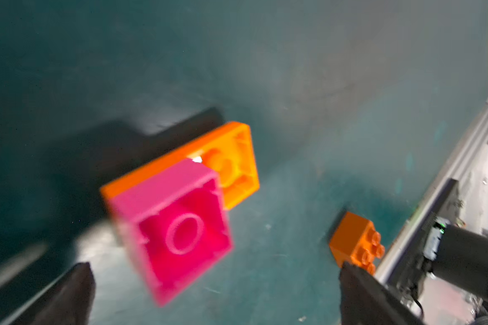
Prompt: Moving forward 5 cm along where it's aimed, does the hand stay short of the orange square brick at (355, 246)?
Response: Yes.

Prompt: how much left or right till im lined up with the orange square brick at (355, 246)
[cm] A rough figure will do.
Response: Right by 10 cm.

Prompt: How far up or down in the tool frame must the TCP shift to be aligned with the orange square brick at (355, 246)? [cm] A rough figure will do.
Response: Down by 7 cm.

